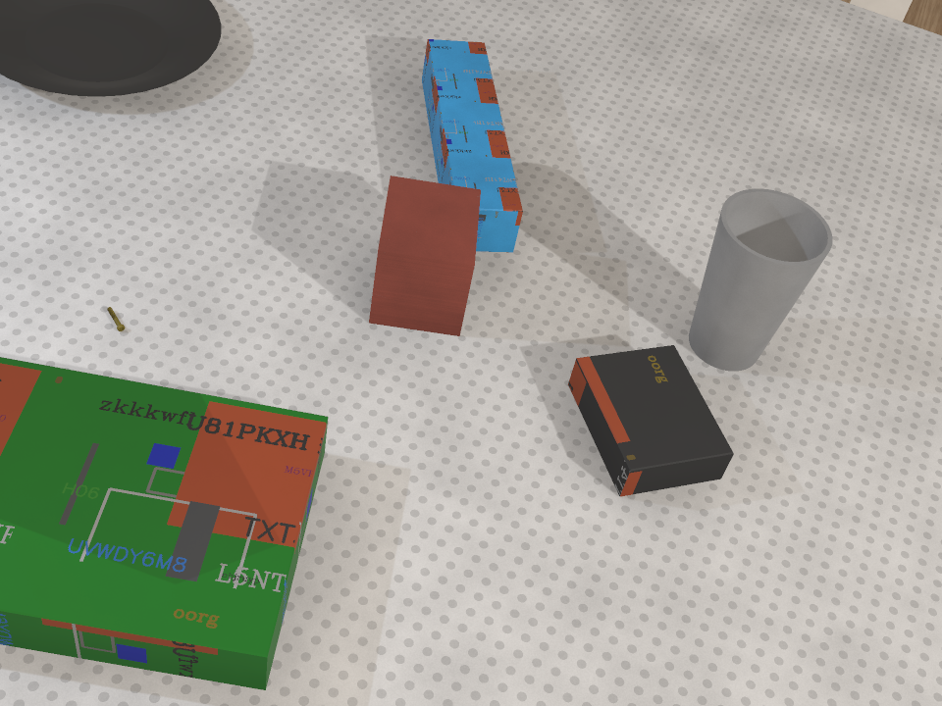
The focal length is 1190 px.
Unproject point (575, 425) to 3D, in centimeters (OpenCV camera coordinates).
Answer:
(6.5, 4.5, 74.6)

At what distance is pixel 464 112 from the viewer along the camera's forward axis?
0.884m

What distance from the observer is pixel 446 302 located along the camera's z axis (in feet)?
2.495

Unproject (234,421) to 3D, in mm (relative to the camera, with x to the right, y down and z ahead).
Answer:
(-132, 38, 663)

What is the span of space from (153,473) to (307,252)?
0.233 metres

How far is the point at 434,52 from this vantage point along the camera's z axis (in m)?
0.931

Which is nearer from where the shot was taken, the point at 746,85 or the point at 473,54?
the point at 473,54

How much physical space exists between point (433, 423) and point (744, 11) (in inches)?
23.95

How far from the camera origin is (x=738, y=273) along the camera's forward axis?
2.402 feet

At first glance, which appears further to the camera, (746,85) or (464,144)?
(746,85)

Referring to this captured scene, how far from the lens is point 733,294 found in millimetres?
746

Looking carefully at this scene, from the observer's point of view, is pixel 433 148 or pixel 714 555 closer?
pixel 714 555

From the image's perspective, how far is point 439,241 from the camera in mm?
745

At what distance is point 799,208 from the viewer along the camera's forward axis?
0.758 meters

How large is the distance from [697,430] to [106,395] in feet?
1.132

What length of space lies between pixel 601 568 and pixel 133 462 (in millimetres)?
264

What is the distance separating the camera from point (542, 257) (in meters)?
0.848
